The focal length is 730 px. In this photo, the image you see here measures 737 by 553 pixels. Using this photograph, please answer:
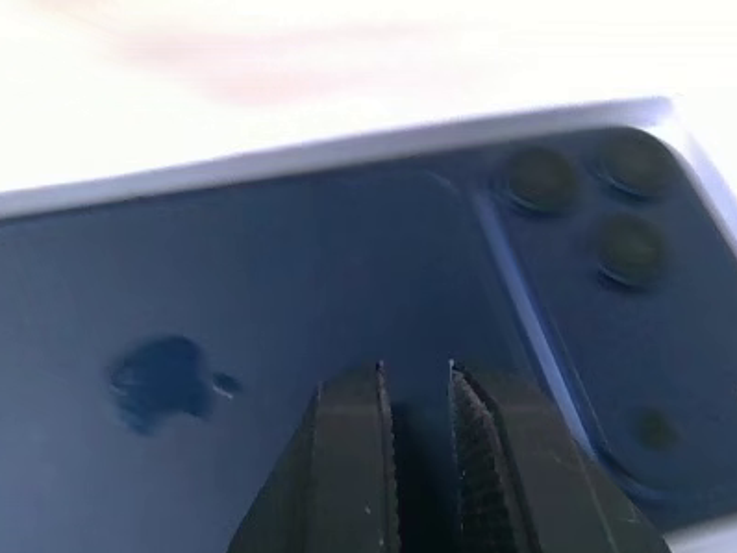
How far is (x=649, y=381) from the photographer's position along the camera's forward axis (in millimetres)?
108

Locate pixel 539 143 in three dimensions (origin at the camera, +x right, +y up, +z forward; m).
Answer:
(0.032, 0.025, 0.141)

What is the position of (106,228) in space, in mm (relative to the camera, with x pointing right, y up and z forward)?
(-43, 8, 120)

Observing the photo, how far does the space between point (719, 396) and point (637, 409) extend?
0.014 m

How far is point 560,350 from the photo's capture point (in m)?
0.112

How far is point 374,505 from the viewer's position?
0.208 feet

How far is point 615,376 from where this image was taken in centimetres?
10.8

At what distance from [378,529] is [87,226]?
3.18 inches

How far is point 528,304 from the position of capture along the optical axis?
117mm

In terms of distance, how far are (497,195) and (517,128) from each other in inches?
1.42

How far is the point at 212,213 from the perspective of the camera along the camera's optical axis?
12.3cm

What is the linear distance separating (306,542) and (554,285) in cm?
7.2

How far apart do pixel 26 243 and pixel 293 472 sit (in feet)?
0.238

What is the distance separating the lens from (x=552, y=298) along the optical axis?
0.118 m

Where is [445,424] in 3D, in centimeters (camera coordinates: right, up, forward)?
(1.1, -2.1, 10.3)

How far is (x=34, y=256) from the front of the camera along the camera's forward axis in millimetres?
115

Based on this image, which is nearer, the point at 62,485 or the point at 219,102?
the point at 62,485

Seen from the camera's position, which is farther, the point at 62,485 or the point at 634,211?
the point at 634,211

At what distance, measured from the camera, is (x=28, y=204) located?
0.127 metres

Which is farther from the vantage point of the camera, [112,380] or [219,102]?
[219,102]

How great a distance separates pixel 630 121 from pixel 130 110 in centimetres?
10.9
